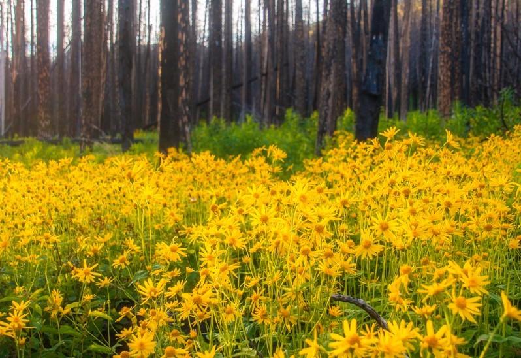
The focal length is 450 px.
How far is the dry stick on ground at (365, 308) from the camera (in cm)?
164.4
